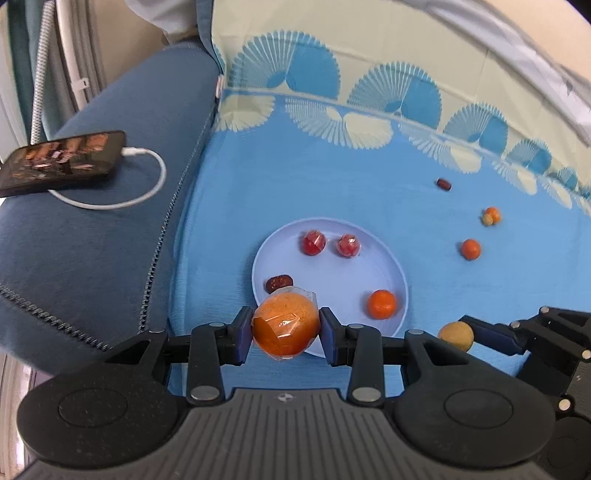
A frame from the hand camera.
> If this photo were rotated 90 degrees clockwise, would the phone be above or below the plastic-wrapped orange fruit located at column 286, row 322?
above
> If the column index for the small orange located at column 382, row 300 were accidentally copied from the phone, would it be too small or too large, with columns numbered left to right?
too small
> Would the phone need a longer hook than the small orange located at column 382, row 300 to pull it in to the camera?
no
